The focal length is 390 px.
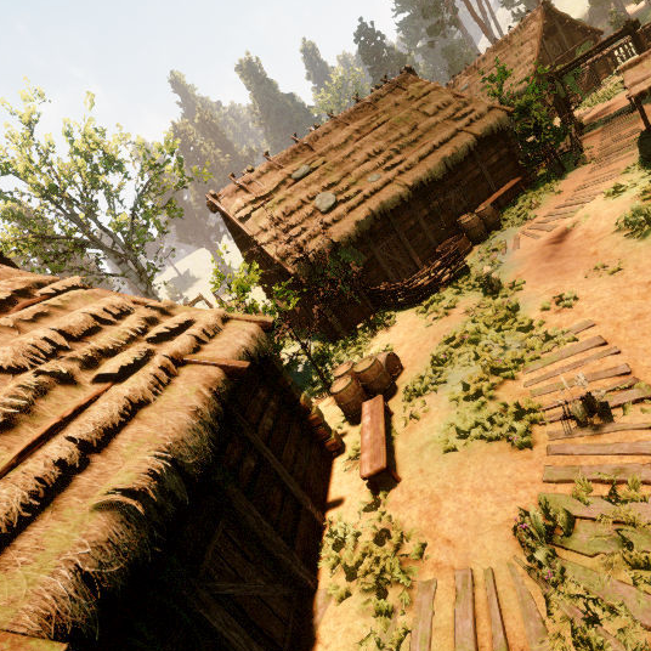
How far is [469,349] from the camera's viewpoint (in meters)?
9.10

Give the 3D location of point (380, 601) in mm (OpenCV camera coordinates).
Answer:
(716, 3582, 5137)

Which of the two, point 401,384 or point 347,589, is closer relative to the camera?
point 347,589

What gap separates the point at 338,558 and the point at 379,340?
25.4 feet

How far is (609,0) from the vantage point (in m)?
52.6

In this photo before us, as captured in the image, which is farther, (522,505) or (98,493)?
(522,505)

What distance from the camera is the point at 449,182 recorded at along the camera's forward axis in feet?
55.3

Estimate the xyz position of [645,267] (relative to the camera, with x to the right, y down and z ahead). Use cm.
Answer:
(658, -119, 803)

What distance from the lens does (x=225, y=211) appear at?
55.5 feet

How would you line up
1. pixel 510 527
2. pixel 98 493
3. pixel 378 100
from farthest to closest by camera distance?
1. pixel 378 100
2. pixel 510 527
3. pixel 98 493

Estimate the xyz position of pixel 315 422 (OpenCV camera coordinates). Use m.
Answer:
(-0.23, 2.09, 8.50)

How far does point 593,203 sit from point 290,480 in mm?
12441

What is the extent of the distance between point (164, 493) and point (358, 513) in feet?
12.5

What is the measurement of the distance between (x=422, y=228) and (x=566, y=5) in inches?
3782

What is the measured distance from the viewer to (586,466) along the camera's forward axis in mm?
5178

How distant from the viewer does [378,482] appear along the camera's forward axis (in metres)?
7.28

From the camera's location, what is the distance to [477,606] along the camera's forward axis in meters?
4.61

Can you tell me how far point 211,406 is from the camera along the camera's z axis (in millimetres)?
5610

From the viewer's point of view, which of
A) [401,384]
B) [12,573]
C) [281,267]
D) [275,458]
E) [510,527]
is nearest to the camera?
[12,573]

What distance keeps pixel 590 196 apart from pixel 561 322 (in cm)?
747

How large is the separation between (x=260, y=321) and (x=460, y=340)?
16.2 feet

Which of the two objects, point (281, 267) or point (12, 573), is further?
point (281, 267)

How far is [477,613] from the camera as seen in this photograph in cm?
455
